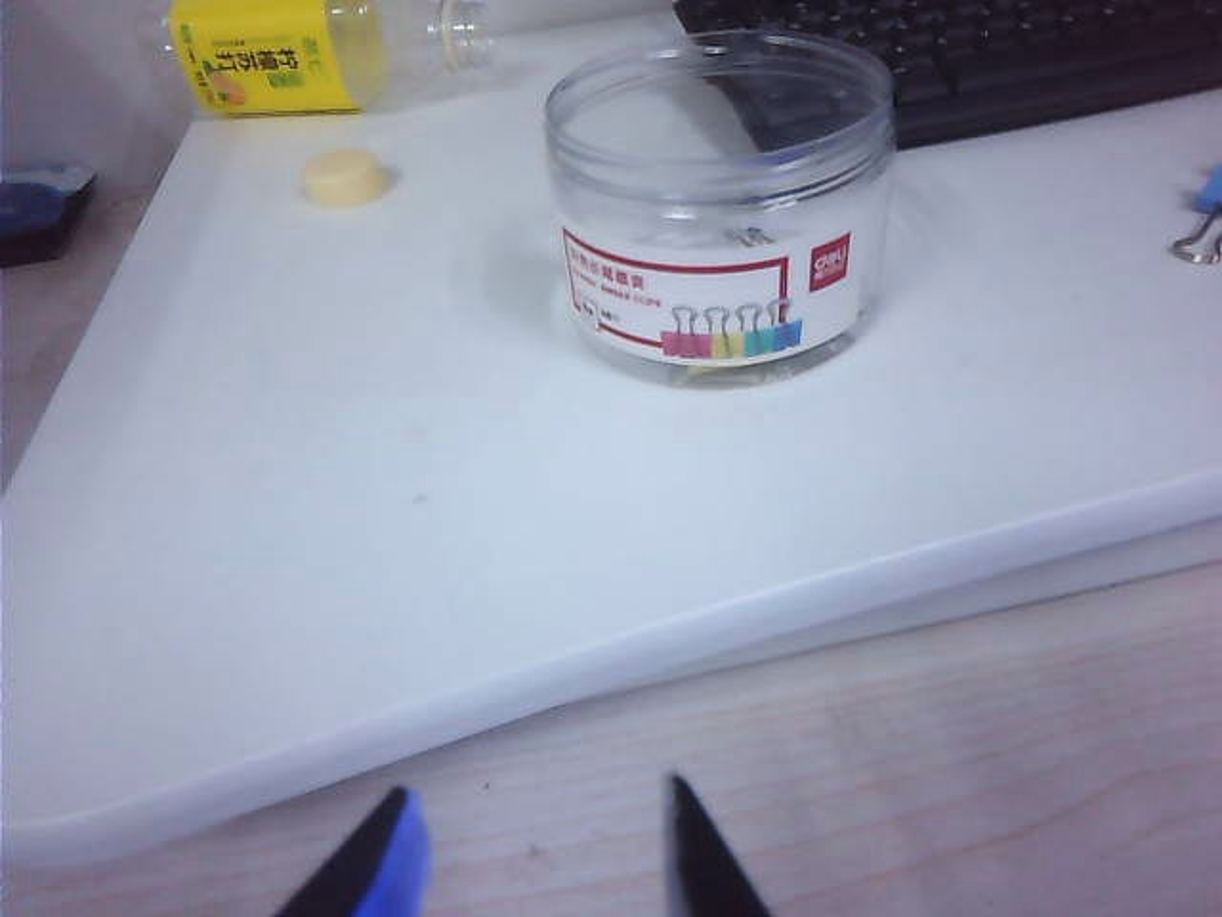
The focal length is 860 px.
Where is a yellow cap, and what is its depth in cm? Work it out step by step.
Pixel: (346, 176)
Edges: (302, 178), (394, 178)
Size in the image = 394 − 302 = 92 px
Real size ≈ 4.0 cm
Depth = focal length × real size / size in the image = 860 × 4.0 / 92 = 37.4 cm
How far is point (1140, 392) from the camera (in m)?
0.24
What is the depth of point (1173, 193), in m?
0.31
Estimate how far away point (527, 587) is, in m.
0.21
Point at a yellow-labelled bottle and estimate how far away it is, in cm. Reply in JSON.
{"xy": [289, 46], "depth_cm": 42.6}
